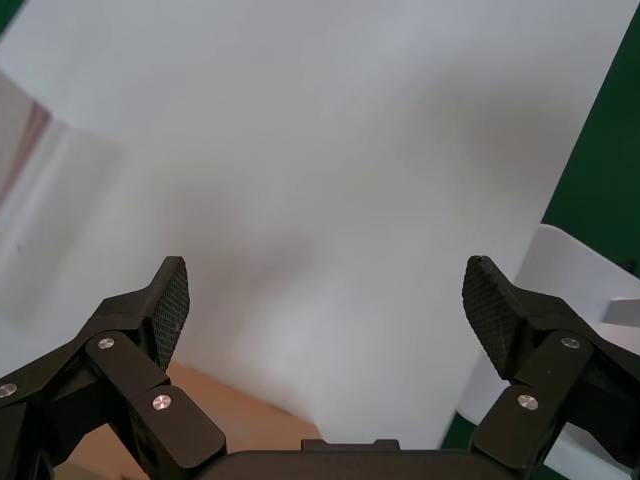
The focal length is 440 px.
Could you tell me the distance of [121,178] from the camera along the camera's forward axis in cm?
41.5

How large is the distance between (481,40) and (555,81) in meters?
0.105

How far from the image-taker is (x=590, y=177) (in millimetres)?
1453

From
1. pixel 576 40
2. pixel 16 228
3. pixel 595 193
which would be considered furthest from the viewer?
pixel 595 193

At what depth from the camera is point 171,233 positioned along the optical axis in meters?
0.426

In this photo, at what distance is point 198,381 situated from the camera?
42.1cm

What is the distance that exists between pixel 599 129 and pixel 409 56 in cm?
126.9

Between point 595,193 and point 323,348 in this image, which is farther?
point 595,193

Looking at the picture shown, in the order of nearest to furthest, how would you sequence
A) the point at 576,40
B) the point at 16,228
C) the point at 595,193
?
the point at 16,228 < the point at 576,40 < the point at 595,193

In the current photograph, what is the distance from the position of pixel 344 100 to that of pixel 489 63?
18.6 centimetres

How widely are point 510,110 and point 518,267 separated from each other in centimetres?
18.6

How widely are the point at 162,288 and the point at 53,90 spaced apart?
373mm

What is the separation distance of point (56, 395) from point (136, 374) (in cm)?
1.9

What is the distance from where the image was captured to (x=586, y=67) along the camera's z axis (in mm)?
547

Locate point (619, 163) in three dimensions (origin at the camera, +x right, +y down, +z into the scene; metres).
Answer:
(0.977, -0.250, 1.484)

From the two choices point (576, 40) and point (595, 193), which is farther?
point (595, 193)

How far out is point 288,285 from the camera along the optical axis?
0.454m

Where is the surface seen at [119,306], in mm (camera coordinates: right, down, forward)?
(-57, 19, 119)

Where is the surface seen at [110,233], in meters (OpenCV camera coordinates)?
(-0.205, -0.006, 0.411)

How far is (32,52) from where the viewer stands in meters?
0.394

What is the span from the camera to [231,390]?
43.3cm

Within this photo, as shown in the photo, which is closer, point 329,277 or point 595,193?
point 329,277

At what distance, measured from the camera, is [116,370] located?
9.2cm
